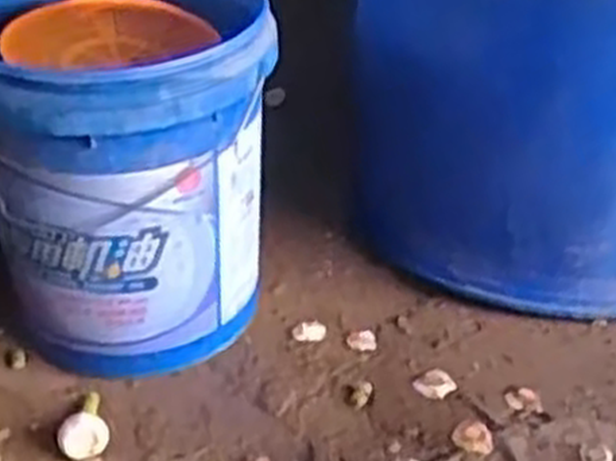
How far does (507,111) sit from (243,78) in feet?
1.22

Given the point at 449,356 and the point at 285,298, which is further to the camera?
the point at 285,298

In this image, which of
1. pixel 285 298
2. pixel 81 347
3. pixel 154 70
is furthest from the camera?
pixel 285 298

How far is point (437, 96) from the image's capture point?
1.28 meters

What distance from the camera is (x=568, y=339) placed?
4.021 feet

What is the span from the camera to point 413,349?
1187 millimetres

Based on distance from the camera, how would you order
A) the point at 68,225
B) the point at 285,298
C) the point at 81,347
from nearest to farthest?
the point at 68,225
the point at 81,347
the point at 285,298

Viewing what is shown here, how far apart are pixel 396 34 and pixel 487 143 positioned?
0.17 meters

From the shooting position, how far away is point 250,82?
3.323ft

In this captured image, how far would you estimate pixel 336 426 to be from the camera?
1079mm

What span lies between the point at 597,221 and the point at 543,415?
0.25m

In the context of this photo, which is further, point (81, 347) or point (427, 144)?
point (427, 144)

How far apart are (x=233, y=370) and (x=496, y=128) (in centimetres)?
42.5

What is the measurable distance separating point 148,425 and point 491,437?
1.174ft

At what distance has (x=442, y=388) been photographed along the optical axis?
1.12 meters

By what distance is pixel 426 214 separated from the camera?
1331 mm

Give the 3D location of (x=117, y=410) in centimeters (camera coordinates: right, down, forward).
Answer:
(-20.2, 19.2, 112.7)

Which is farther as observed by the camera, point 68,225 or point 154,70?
point 68,225

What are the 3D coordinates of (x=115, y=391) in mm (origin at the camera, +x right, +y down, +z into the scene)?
(-209, 175, 1149)

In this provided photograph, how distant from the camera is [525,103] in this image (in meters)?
1.20

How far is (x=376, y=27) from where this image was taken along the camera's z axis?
1275 millimetres

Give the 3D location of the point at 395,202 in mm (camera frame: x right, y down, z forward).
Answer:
(116, -37, 1350)

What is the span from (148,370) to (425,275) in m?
0.38
